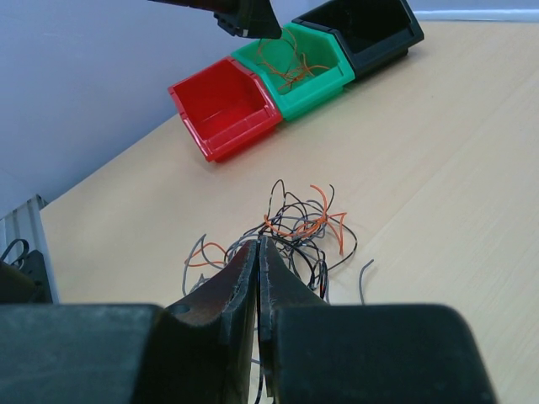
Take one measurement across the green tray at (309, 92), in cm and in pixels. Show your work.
Actual span: about 11.7 cm
Edge pixels: (265, 84), (337, 43)
Span in the image = sqrt((337 - 265)^2 + (84 - 43)^2) = 83 px
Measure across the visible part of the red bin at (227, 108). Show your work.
Actual span: about 11.9 cm
Edge pixels: (188, 128), (264, 85)
Span in the image = sqrt((264 - 188)^2 + (128 - 85)^2) = 87 px
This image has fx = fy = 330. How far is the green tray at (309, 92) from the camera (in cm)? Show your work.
Distance = focal length * actual span / span in the image = 330 * 11.7 / 83 = 46.5 cm
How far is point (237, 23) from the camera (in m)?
0.433
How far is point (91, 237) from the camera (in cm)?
46.8
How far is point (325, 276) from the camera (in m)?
0.296
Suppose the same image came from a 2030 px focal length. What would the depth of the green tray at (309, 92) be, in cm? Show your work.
Distance = focal length * actual span / span in the image = 2030 * 11.7 / 83 = 286.2 cm
